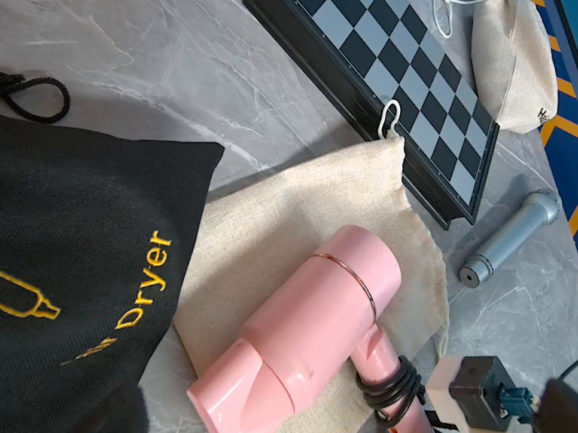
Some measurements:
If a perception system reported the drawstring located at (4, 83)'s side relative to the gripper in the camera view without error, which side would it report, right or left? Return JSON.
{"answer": "left"}
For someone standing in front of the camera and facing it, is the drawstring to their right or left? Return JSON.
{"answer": "right"}
